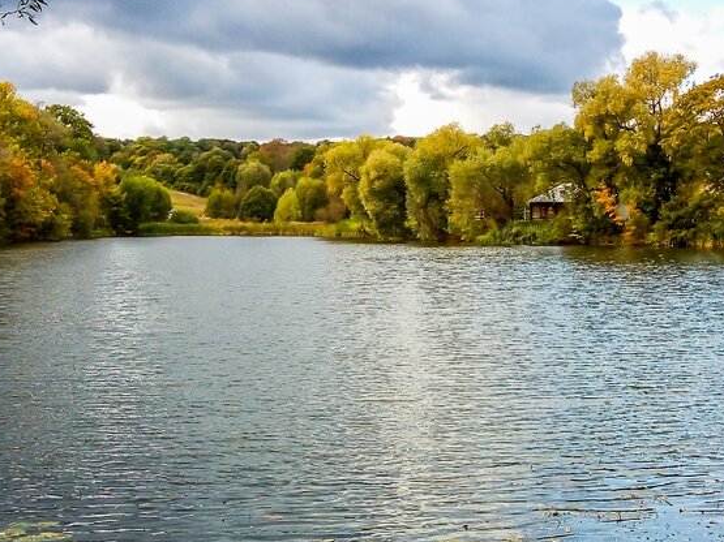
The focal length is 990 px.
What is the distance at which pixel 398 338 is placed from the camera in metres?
27.8

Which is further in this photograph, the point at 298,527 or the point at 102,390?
the point at 102,390

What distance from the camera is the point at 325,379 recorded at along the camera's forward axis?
68.7 feet

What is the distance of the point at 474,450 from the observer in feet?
47.4

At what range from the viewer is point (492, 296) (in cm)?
4049

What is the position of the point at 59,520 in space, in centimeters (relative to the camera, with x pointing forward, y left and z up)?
(1119, 342, -284)

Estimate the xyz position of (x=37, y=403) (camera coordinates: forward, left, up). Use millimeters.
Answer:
(18369, 5971, -2465)

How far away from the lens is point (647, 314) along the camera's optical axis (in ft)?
106

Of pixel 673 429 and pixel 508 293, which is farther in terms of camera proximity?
pixel 508 293

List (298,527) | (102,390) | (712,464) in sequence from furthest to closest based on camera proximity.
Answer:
(102,390)
(712,464)
(298,527)

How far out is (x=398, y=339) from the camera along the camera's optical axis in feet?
90.4

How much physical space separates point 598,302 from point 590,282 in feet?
32.6

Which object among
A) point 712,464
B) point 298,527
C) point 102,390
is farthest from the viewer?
point 102,390

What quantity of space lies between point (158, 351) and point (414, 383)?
26.7 feet

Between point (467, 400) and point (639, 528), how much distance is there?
770 centimetres

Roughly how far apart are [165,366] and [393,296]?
2039 cm

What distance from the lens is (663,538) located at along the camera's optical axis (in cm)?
1027

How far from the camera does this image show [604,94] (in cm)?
7955

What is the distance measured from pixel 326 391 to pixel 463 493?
7.59 metres

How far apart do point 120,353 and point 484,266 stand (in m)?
39.1

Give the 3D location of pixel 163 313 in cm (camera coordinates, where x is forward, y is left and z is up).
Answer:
(3571, 707, -157)

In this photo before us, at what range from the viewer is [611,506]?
11.5 meters

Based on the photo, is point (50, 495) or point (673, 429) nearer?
point (50, 495)
